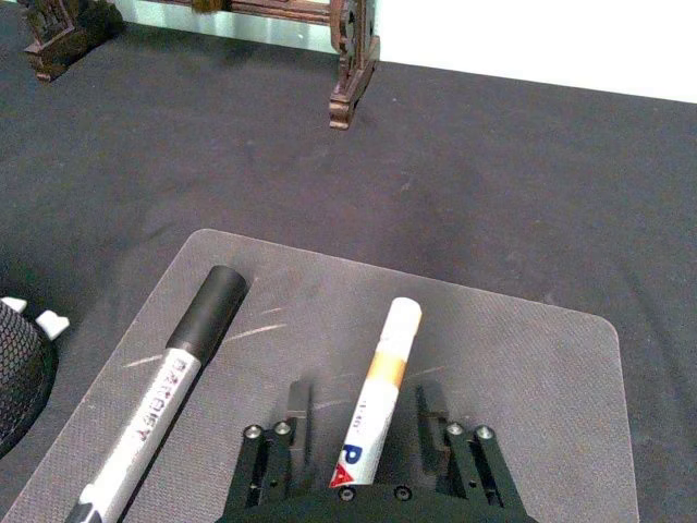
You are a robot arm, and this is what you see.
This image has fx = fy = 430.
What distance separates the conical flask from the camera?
not in frame
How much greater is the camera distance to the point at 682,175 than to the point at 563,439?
approx. 3.6 inches
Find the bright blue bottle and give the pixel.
not found
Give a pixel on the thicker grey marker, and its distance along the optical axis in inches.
174,381, 7.0 inches
